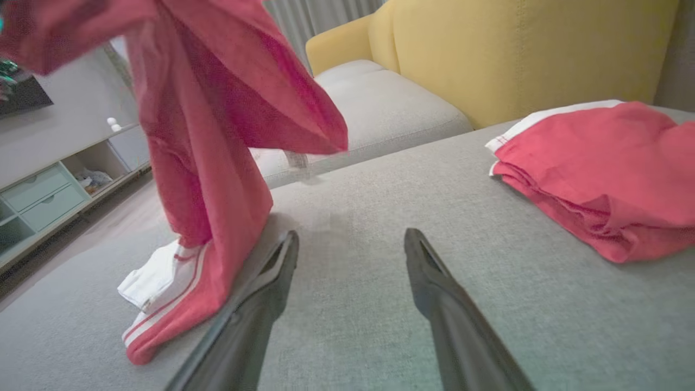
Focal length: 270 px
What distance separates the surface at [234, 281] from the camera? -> ~9.4 in
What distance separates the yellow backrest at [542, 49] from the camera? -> ~17.4 in
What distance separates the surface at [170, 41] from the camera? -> ~6.1 in
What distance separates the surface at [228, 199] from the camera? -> ~8.5 in
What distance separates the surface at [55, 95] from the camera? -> ~83.8 in
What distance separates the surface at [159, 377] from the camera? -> ~7.5 in
